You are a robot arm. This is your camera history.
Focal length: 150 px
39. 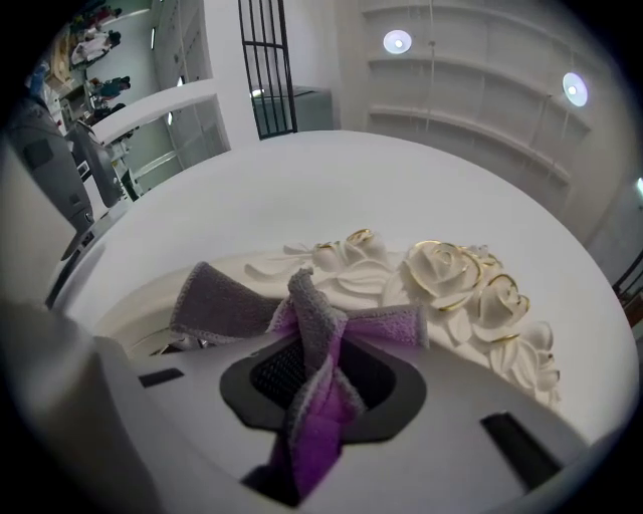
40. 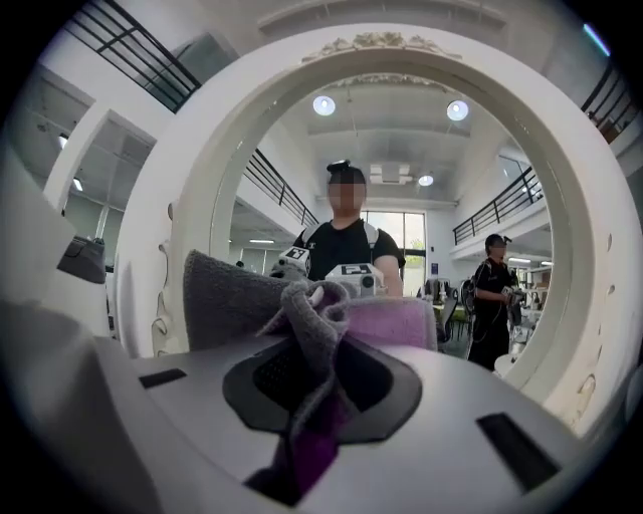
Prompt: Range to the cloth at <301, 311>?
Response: Roughly 3.1 inches

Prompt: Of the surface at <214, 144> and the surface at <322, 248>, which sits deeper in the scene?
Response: The surface at <322, 248>

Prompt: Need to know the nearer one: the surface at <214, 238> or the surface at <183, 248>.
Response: The surface at <183, 248>

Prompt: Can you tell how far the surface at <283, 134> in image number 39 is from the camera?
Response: Roughly 82.0 inches

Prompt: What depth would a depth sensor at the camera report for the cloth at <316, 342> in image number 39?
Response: Roughly 3.3 inches

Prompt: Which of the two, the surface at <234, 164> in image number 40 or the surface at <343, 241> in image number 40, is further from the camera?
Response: The surface at <343, 241> in image number 40

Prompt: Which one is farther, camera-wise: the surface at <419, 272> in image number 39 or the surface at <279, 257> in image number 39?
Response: The surface at <279, 257> in image number 39

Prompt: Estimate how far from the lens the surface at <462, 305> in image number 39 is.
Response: Roughly 2.9 inches

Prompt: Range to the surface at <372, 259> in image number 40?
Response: Roughly 22.8 inches

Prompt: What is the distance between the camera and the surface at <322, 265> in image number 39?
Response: Roughly 4.3 inches

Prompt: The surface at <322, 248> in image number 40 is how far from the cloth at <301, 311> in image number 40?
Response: Roughly 22.0 inches

